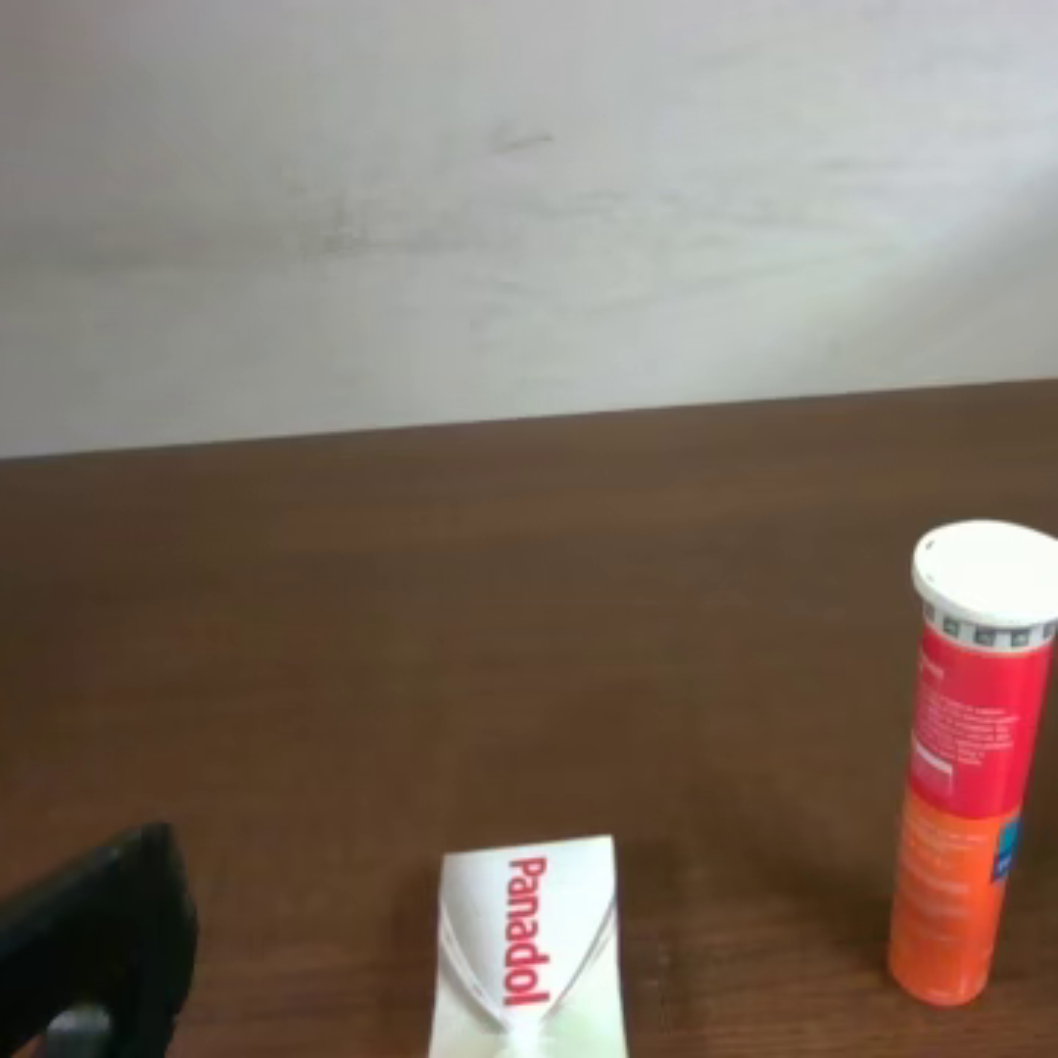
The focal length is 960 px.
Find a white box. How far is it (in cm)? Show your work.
Position in the image: (530, 894)
Endpoints: (439, 947), (615, 947)
Size in the image = 615 - 439 = 176 px
Real size ≈ 4.6 cm
Depth = focal length · real size / size in the image = 960 · 4.6 / 176 = 25.1 cm
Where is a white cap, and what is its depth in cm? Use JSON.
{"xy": [994, 571], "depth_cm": 20.0}
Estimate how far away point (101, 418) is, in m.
0.608
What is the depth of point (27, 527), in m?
0.533
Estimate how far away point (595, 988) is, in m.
0.237
